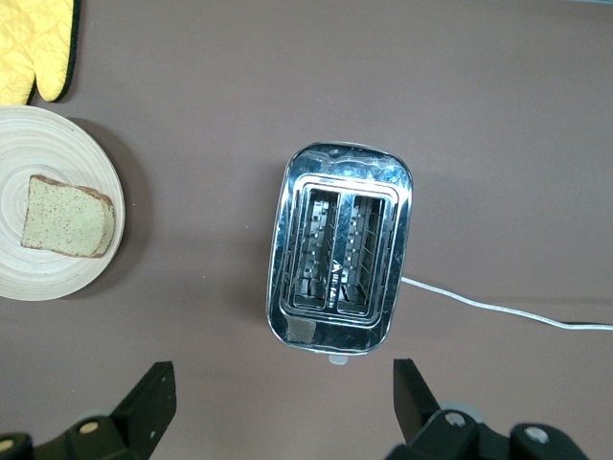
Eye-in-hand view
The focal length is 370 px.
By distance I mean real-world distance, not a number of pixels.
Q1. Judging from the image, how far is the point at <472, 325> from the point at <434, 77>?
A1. 16.2 in

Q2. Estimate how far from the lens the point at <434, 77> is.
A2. 23.1 in

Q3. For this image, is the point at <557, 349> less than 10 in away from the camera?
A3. no

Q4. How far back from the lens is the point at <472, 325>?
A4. 24.4 in

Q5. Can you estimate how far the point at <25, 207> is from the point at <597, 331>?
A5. 38.4 in

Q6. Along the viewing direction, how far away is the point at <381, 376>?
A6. 24.8 in

